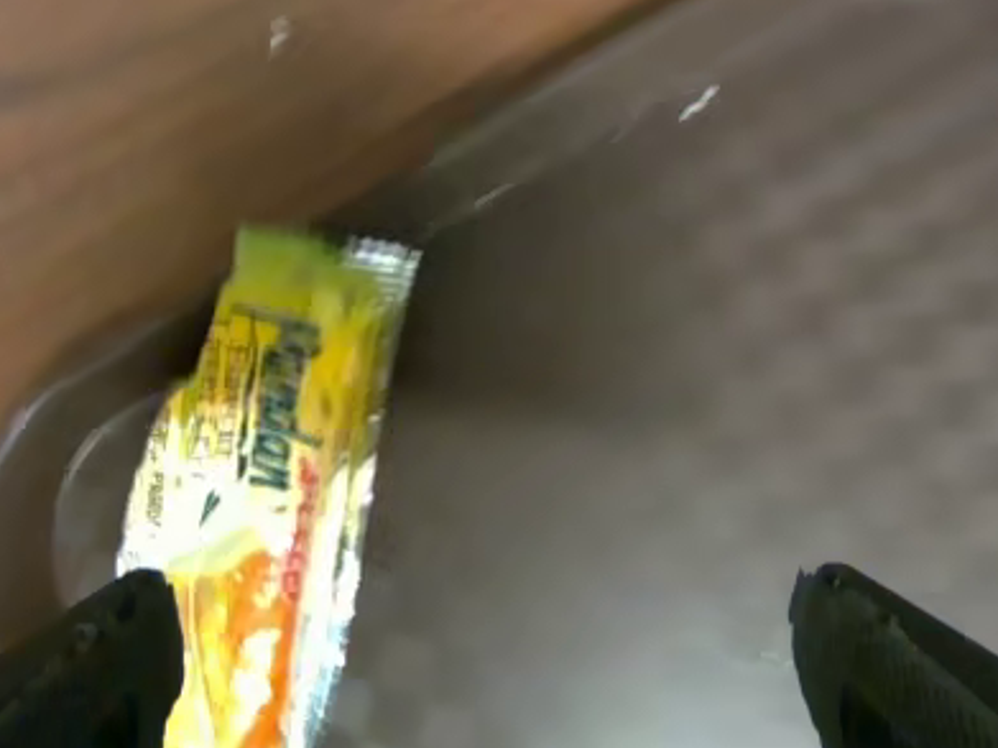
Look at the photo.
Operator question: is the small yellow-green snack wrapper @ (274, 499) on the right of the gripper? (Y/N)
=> N
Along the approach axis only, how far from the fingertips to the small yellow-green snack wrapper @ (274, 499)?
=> 7.5 cm more.
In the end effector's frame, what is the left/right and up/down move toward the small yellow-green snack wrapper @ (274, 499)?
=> Shift 4.5 cm left and 4.3 cm down.
